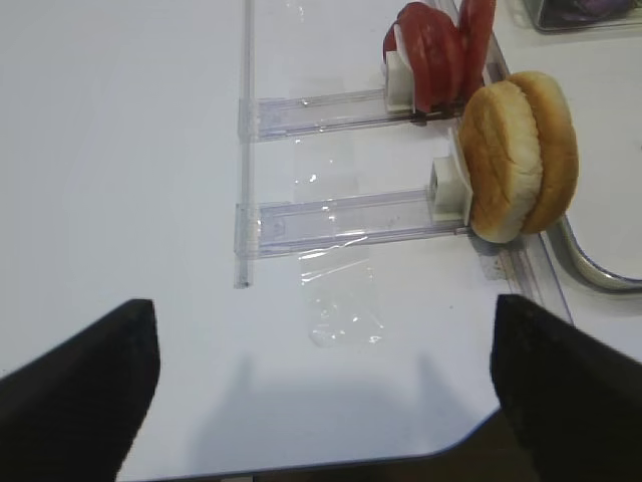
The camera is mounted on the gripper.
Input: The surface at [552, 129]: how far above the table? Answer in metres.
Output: Around 0.089 meters.
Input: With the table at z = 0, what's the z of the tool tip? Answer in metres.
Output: Around 0.159 meters.
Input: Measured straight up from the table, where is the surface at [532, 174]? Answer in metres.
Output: Around 0.076 meters.
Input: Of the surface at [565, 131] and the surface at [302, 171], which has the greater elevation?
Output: The surface at [565, 131].
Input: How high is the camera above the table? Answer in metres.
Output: Around 0.276 meters.
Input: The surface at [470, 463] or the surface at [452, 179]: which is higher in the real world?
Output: The surface at [452, 179].
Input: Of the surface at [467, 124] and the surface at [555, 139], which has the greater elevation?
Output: The surface at [555, 139].
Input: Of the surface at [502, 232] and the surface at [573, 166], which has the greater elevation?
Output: The surface at [573, 166].
